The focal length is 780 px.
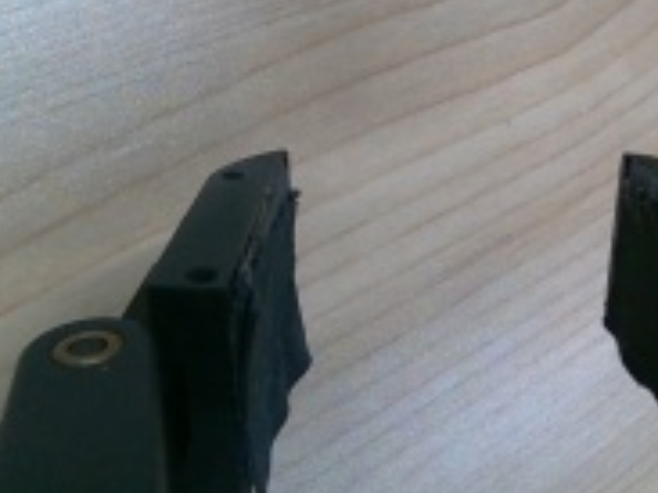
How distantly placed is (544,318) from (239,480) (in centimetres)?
9.4

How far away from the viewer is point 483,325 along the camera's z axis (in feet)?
0.500

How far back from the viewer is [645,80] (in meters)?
0.165

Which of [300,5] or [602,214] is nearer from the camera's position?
[300,5]

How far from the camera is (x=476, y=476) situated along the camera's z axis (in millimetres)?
153

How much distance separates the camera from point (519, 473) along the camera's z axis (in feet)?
0.514

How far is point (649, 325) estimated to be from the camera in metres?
0.092

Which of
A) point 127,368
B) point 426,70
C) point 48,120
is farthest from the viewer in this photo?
point 426,70

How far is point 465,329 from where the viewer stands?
5.93 inches

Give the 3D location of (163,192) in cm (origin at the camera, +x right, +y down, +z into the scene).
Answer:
(-2.7, -0.9, 12.9)

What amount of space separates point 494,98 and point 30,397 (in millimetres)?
110

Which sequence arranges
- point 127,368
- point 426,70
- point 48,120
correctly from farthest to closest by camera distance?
point 426,70, point 48,120, point 127,368

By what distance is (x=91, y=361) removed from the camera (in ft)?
0.236

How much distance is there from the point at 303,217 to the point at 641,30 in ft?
0.290

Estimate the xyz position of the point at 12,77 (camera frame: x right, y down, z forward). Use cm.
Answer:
(-4.8, -2.6, 11.9)

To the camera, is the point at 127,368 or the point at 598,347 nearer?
the point at 127,368

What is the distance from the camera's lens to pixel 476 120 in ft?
0.491

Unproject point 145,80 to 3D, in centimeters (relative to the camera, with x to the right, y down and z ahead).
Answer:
(-2.9, -2.7, 12.7)

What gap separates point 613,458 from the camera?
166 millimetres

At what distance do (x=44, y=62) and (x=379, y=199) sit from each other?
0.060 m

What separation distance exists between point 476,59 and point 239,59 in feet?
0.155

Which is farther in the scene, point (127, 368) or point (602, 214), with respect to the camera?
point (602, 214)

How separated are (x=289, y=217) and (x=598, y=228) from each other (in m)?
0.089
